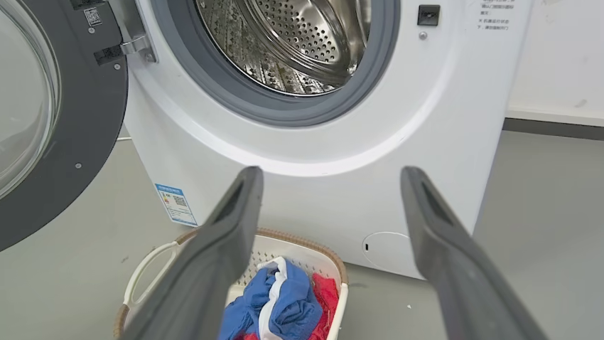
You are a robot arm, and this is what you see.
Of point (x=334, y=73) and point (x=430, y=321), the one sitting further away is point (x=334, y=73).
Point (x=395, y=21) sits 38.7 cm from the camera.
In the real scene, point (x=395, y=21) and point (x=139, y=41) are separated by 37.0 cm, point to point.
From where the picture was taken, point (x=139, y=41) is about 52.2 cm away.
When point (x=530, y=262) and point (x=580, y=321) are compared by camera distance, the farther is point (x=530, y=262).
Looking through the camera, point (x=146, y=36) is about 52.4 cm away.
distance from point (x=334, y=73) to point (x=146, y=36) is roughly 42.9 cm
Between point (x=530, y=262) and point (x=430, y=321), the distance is 24.5 cm.
